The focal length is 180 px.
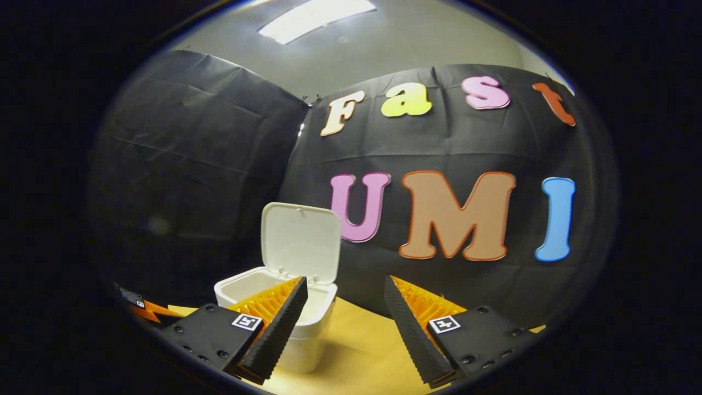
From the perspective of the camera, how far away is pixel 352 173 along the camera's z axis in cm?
68.9

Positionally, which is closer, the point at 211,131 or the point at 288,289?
the point at 288,289

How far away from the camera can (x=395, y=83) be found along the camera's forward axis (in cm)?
62.6

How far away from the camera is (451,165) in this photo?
1.449 feet

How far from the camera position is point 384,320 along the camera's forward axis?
1.797ft

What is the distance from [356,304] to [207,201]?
858 mm

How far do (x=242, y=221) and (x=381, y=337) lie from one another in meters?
0.870

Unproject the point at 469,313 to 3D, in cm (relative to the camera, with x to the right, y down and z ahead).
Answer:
(6.7, 6.1, 6.6)

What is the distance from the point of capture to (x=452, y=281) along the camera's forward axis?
41.2 centimetres

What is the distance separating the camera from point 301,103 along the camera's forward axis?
1.106 metres

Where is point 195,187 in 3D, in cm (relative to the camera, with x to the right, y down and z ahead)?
(-70.5, -14.3, 62.3)

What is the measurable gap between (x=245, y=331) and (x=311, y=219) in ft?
0.934

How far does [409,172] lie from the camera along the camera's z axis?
532 mm

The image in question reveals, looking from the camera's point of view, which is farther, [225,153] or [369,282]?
[225,153]

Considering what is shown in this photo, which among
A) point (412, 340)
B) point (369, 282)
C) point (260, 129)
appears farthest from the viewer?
point (260, 129)

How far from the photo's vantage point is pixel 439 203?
46.1cm

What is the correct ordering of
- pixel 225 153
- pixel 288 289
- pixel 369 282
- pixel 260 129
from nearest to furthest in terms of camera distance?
pixel 288 289, pixel 369 282, pixel 225 153, pixel 260 129

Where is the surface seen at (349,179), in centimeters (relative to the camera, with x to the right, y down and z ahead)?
(1.6, -15.8, 69.2)

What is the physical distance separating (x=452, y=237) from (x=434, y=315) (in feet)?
1.385

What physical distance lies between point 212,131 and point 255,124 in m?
0.274

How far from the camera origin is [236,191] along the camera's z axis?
2.642 feet

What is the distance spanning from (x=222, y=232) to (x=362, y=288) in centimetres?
72.0

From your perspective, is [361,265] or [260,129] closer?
[361,265]
